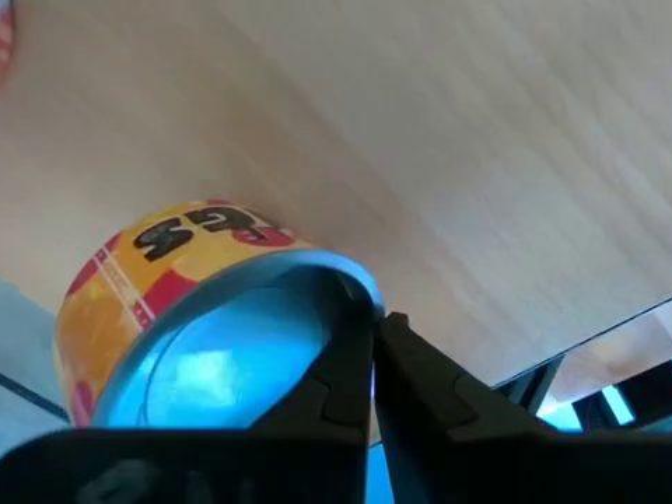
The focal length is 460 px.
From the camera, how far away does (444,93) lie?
0.326ft

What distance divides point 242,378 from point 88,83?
78mm

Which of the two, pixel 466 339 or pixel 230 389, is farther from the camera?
pixel 466 339

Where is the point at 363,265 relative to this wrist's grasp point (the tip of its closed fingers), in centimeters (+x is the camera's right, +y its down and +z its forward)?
(-0.3, -1.5, 1.5)

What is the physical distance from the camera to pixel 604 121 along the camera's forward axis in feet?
0.319

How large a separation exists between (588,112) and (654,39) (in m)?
0.017

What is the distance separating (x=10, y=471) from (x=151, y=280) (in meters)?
0.054

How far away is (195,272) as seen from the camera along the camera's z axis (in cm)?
8.4

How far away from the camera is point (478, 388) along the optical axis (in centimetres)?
6.6

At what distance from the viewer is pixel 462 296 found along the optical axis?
0.415 ft

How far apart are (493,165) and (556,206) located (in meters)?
0.019

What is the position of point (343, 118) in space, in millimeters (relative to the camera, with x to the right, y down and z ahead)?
(2, -31, 104)

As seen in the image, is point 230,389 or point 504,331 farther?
point 504,331

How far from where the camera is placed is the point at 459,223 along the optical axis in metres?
0.115

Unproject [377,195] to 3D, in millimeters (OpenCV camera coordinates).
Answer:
(10, -14, 113)

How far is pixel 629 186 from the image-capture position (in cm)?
10.5

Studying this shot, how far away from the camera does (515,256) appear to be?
0.118 m

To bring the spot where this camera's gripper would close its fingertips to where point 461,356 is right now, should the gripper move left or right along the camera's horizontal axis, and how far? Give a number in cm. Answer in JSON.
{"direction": "right", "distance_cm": 2.8}

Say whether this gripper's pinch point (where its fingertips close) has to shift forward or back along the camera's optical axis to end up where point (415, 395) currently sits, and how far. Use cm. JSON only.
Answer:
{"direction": "back", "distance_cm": 4.1}

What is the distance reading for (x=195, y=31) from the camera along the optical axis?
0.096 metres

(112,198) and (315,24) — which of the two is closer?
(315,24)

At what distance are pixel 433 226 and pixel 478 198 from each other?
13mm

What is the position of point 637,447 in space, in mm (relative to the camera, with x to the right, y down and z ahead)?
(23, 15, 35)

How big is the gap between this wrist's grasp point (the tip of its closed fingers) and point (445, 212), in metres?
0.033

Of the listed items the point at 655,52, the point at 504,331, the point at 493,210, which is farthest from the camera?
the point at 504,331

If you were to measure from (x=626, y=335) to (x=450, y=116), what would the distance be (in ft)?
0.928

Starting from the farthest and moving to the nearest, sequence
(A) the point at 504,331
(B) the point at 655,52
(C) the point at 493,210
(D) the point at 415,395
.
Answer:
1. (A) the point at 504,331
2. (C) the point at 493,210
3. (B) the point at 655,52
4. (D) the point at 415,395
